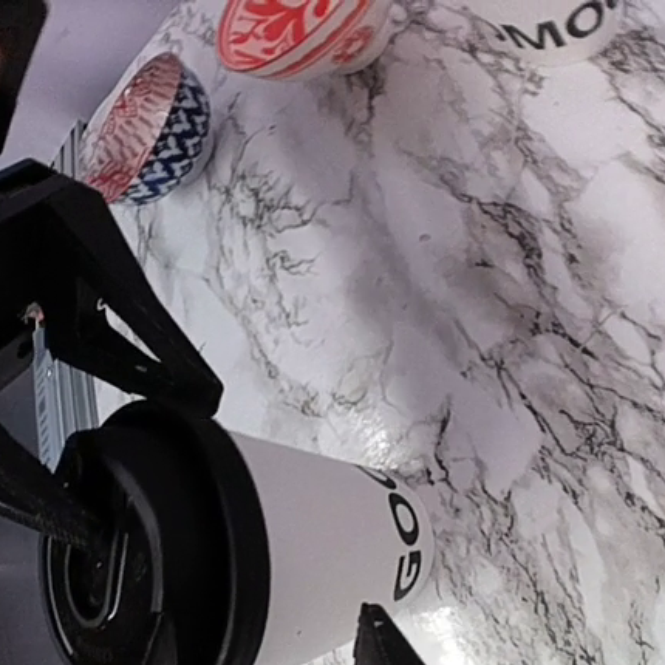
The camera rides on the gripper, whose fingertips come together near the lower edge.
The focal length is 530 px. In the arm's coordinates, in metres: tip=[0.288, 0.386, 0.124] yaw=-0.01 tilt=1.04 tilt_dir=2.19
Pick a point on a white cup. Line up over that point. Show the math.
White cup: at (546, 31)
Going straight down, the gripper lands at: (483, 580)
Offset right in the picture ≈ 0.077 m
Offset up in the picture ≈ 0.188 m
Picture right, in the arm's axes = (cos(yaw), sin(yaw)) = (cos(-0.01), sin(-0.01)) = (1.000, -0.010)
Picture up, in the arm's axes = (-sin(yaw), cos(yaw)) = (0.010, 1.000)
Move = offset right * picture right + offset up * picture up = 0.077 * (1.000, -0.010) + 0.188 * (0.010, 1.000) = (0.079, 0.187) m
New position = tip + move = (0.288, 0.386) + (0.079, 0.187) = (0.367, 0.573) m
Length of the move = sqrt(0.079^2 + 0.187^2) = 0.203 m
Lined up to begin with (within 0.02 m)? 0.203 >= 0.02, so no
